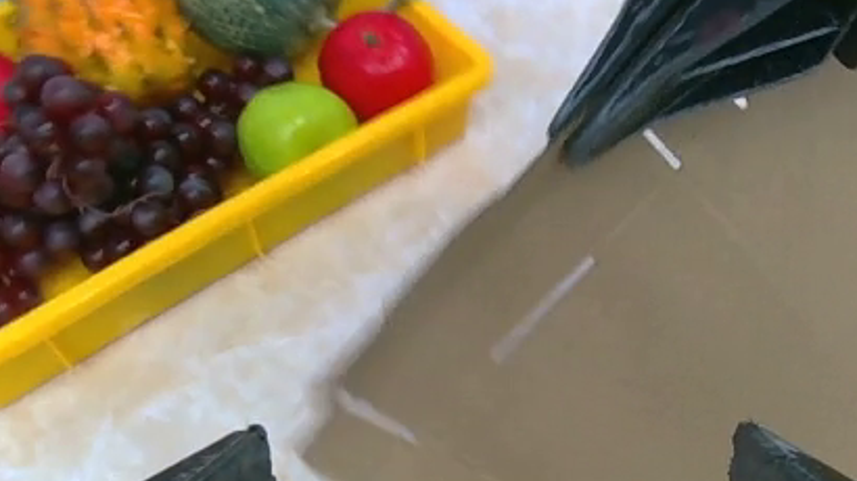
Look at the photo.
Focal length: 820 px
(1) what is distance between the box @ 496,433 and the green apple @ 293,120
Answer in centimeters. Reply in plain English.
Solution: approx 26.7 centimeters
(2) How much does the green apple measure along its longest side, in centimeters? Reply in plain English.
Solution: Approximately 6.6 centimeters.
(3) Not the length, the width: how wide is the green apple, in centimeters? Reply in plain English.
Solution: Somewhere near 4.6 centimeters.
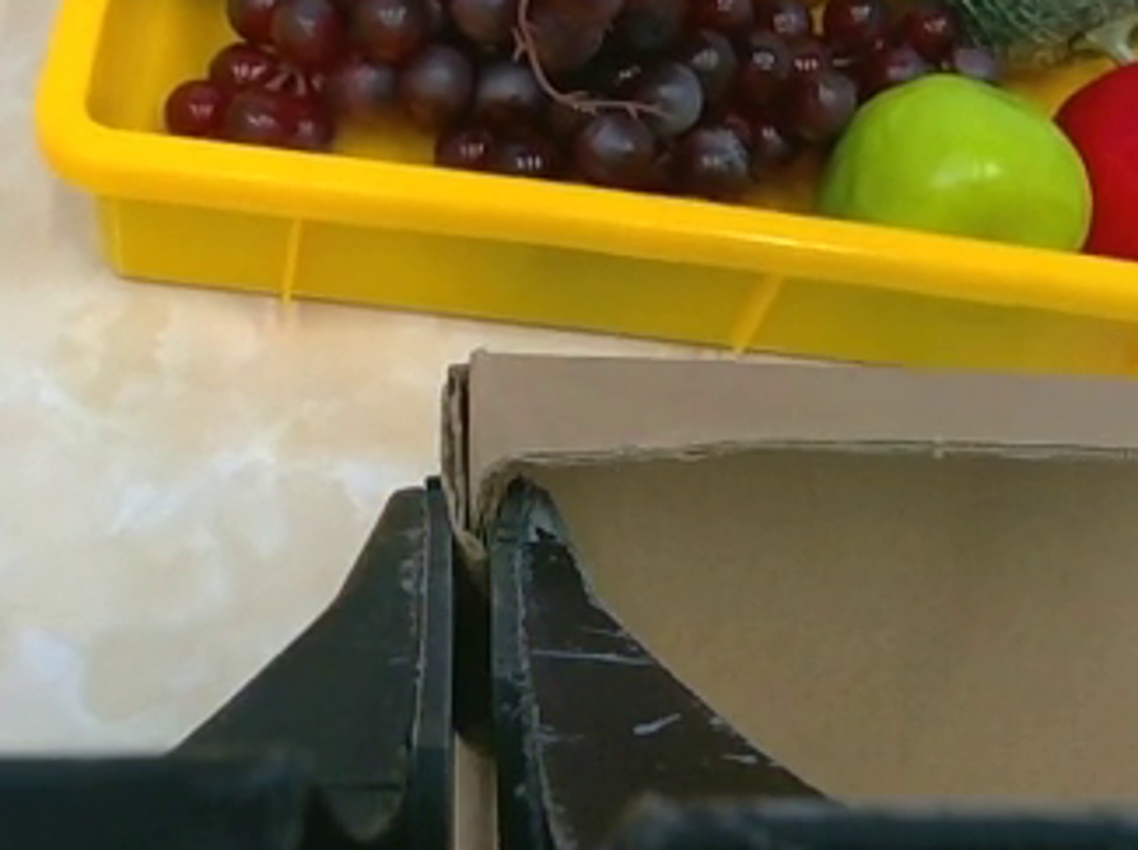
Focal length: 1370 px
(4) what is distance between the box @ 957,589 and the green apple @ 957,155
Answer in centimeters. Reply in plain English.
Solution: approx 21.6 centimeters
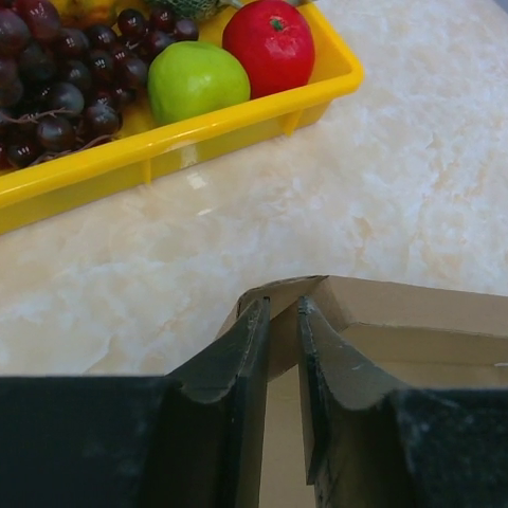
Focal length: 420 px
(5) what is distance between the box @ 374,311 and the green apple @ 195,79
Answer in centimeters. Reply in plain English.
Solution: approx 20.3 centimeters
